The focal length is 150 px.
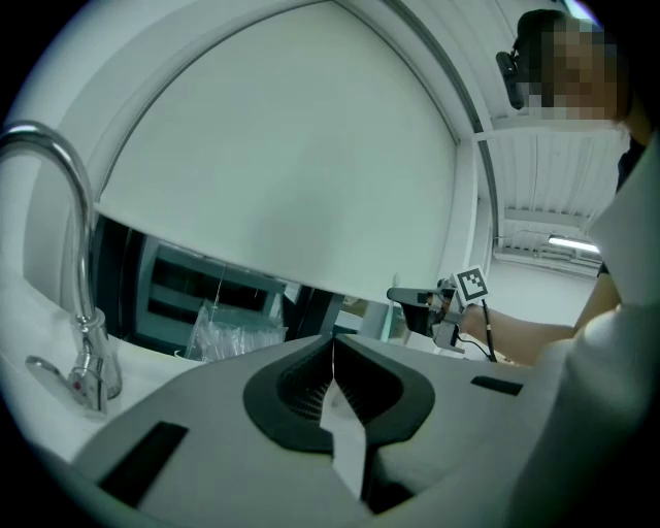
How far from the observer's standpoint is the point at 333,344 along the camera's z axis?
10.2 cm

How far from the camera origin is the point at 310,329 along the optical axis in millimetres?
613

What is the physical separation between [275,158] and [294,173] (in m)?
0.06

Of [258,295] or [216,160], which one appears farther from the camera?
[258,295]

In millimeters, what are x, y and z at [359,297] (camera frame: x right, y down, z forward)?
(106, 128, 559)

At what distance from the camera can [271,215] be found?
13.90 inches

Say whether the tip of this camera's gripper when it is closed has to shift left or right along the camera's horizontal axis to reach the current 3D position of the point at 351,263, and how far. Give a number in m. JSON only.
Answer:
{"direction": "right", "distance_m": 0.060}

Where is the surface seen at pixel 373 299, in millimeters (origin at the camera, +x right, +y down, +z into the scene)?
(175, 149, 610)

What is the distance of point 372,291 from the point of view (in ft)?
1.97

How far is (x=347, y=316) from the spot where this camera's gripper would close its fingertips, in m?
1.71

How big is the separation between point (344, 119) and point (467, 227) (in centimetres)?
110.2

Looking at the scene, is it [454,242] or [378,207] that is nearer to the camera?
[378,207]

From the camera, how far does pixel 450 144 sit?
0.95m

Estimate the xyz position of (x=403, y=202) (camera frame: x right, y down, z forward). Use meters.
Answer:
(0.327, -0.271, 0.635)

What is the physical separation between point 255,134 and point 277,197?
0.564 ft

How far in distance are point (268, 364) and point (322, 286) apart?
0.39 metres

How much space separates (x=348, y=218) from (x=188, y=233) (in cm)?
42.5

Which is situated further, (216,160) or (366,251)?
(366,251)

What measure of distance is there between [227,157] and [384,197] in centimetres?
52.3

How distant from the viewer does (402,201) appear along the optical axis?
2.066ft

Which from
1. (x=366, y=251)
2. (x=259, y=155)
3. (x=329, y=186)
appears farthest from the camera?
(x=366, y=251)

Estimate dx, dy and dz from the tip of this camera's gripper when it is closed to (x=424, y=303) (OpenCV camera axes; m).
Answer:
(0.172, 0.025, 0.157)

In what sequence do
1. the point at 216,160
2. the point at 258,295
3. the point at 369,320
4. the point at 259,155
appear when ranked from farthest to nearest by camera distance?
the point at 369,320, the point at 258,295, the point at 259,155, the point at 216,160

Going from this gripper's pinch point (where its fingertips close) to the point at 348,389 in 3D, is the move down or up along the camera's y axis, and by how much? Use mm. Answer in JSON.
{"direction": "down", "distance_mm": 32}

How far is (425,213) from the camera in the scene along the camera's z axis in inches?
30.18

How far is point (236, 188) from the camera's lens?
0.30 meters

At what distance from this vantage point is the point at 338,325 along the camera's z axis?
4.205 feet
